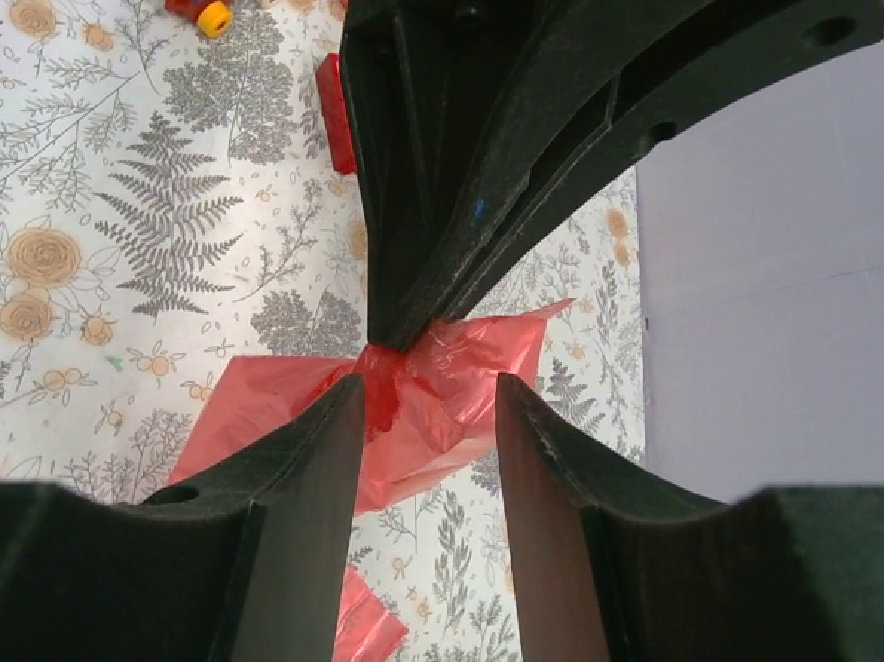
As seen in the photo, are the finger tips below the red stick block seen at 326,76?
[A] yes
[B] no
[A]

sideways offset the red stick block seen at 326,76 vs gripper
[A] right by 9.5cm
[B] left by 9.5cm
[B]

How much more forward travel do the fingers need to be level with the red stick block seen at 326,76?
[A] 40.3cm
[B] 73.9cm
[A]

